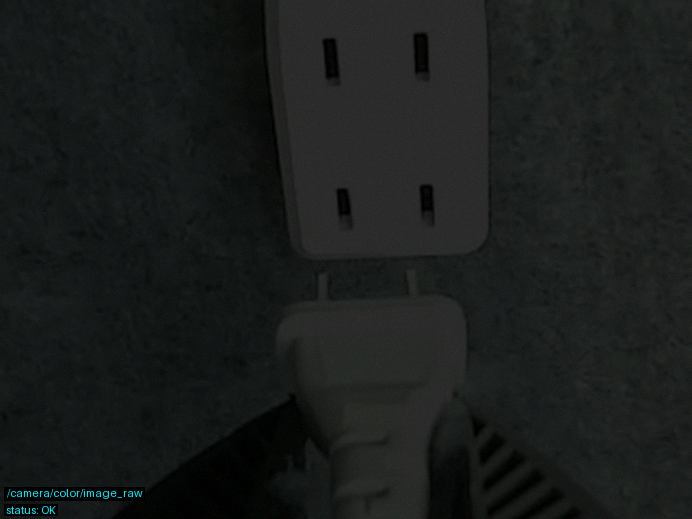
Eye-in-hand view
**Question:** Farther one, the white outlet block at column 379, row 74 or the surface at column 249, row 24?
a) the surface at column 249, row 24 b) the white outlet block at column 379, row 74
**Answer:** a) the surface at column 249, row 24

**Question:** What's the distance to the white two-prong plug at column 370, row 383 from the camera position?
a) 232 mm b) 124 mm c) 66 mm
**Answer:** b) 124 mm

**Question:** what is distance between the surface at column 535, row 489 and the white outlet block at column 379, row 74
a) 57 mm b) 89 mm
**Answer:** a) 57 mm

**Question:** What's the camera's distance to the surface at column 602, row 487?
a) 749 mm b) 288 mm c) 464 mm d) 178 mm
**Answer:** d) 178 mm

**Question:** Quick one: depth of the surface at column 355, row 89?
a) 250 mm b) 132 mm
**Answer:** b) 132 mm

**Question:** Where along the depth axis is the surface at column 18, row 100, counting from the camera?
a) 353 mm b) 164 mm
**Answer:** b) 164 mm

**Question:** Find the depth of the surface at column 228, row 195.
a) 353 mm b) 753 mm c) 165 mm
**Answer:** c) 165 mm

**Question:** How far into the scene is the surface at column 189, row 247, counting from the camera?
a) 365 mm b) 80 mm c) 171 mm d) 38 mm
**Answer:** c) 171 mm

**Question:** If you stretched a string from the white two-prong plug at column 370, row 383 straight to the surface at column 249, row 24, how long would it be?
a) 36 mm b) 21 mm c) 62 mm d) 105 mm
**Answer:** c) 62 mm

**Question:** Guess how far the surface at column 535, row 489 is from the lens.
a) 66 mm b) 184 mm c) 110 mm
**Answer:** c) 110 mm

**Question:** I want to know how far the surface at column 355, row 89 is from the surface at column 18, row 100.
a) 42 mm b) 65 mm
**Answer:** b) 65 mm

